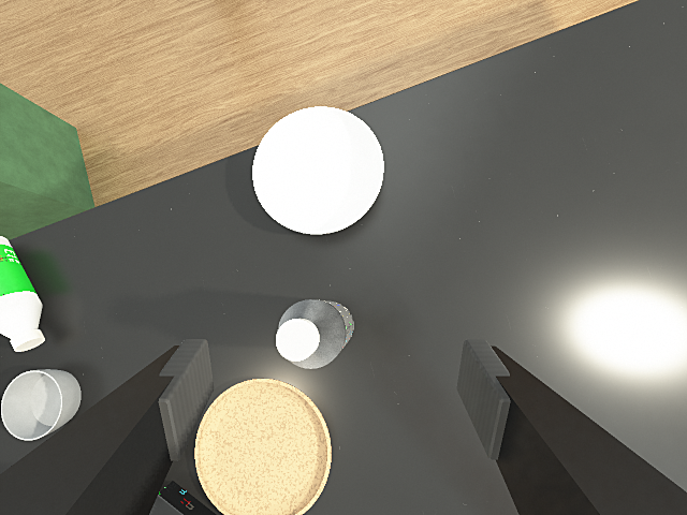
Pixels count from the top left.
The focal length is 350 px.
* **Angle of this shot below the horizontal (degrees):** 80
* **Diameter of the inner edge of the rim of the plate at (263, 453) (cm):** 16
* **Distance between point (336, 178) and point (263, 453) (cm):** 35
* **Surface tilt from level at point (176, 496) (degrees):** 90
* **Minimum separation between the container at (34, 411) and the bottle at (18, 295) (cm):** 3
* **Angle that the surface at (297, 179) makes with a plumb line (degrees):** 89
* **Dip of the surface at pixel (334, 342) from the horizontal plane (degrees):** 65
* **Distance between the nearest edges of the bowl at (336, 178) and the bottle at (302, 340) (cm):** 8
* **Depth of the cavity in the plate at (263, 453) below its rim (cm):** 1
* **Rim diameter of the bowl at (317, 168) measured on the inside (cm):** 16
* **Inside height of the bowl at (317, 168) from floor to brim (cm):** 4
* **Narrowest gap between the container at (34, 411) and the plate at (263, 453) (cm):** 17
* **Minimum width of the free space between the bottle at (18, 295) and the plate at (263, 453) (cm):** 23
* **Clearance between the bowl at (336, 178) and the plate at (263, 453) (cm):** 18
